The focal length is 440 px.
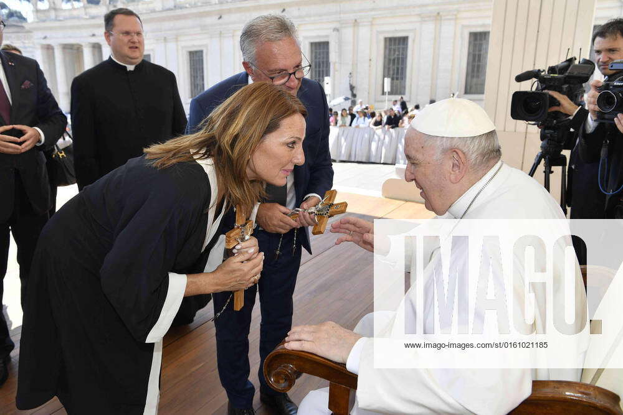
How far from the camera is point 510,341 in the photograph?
105cm

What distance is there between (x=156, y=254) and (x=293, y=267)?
1.04 m

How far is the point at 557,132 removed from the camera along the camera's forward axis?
9.77ft

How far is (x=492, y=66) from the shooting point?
5.02m

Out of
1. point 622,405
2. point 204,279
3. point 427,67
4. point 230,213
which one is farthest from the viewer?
point 427,67

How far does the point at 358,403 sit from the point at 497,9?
499 cm

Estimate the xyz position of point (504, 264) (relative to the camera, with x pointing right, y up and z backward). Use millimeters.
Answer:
(485, -143, -1113)

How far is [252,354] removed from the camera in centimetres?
262

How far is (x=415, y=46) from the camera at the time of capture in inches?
955

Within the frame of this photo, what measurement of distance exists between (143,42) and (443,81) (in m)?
22.7

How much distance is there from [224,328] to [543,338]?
4.13 feet

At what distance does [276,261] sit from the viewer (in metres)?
2.05

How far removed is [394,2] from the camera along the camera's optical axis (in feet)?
80.3

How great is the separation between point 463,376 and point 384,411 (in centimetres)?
23

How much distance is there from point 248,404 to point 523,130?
435 centimetres

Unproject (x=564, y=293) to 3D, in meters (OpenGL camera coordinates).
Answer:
(0.69, -0.23, -1.21)

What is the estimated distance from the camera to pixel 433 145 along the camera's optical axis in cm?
133

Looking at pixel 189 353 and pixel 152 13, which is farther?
pixel 152 13

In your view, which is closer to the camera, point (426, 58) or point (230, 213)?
point (230, 213)

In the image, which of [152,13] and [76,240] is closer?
[76,240]

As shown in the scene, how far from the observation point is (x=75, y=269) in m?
1.36

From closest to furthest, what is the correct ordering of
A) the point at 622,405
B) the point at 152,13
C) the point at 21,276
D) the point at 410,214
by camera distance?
the point at 622,405 → the point at 21,276 → the point at 410,214 → the point at 152,13

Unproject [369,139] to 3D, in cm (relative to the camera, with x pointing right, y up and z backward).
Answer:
(151, 178, -1146)
